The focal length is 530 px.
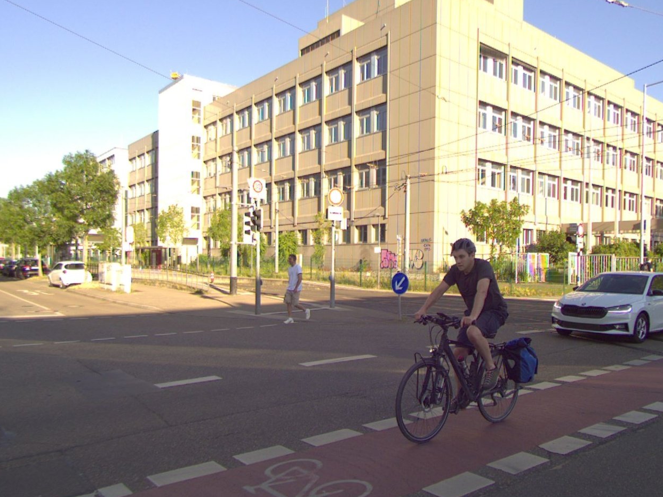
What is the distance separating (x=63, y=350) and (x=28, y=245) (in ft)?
121

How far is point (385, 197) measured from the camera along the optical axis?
4470 cm

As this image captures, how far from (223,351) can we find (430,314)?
5.31m

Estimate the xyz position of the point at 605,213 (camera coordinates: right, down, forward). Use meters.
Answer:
(29.79, -3.63, 58.80)

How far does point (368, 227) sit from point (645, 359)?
3758 cm

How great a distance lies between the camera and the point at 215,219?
2010 inches

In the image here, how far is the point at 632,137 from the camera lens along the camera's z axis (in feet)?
208

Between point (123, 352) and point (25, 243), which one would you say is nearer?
point (123, 352)

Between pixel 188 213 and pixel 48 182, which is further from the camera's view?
pixel 188 213

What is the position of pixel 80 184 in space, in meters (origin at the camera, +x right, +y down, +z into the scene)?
(-13.45, -3.27, 28.08)

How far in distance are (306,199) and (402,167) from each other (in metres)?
13.2

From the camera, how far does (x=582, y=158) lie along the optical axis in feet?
183

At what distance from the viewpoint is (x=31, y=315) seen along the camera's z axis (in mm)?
15499

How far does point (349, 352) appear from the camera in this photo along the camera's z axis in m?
9.26

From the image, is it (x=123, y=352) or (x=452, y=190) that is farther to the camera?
(x=452, y=190)

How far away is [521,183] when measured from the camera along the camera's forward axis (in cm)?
4879

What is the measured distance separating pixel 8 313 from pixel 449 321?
15.8 m

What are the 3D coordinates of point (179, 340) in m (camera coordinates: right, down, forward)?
(-3.11, 1.80, 10.63)

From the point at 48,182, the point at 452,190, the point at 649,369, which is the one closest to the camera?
the point at 649,369

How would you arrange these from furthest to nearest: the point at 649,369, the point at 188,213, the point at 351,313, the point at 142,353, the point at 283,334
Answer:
the point at 188,213
the point at 351,313
the point at 283,334
the point at 142,353
the point at 649,369

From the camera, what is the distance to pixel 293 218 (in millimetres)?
54846

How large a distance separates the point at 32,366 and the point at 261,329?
5495mm

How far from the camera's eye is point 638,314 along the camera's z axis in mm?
10636
